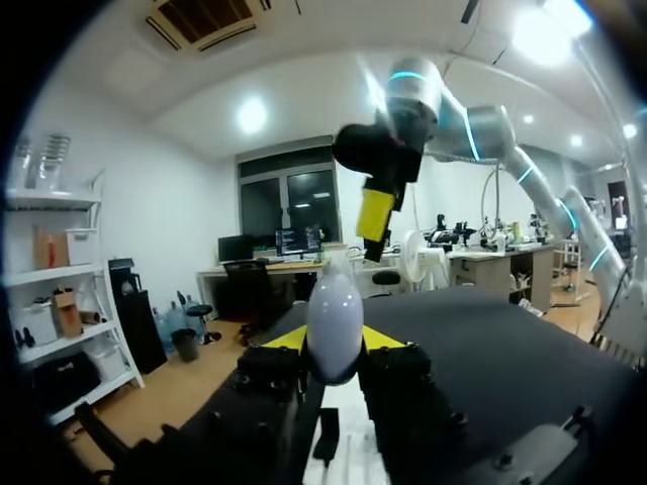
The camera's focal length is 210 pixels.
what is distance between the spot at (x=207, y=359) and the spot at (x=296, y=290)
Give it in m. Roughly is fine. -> 1.2 m
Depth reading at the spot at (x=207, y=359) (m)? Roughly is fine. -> 1.5 m
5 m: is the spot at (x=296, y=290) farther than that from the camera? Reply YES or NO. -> NO
